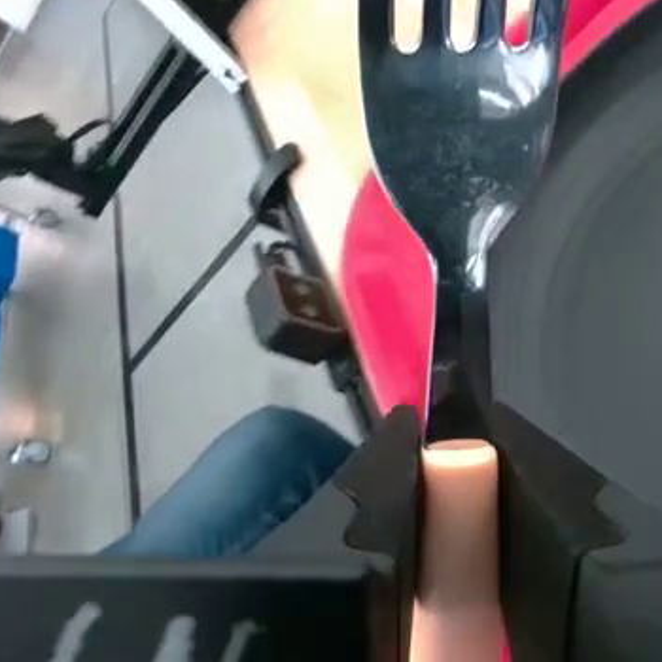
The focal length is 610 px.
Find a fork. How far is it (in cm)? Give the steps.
Position in the image: (458, 104)
Endpoints: (369, 138), (549, 138)
Size in pixels = 549 − 369 = 180 px
Real size ≈ 2.8 cm
Distance = focal length × real size / size in pixels = 610 × 2.8 / 180 = 9.5 cm
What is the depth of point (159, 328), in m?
2.387
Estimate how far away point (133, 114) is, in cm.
69.7
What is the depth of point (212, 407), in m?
1.955
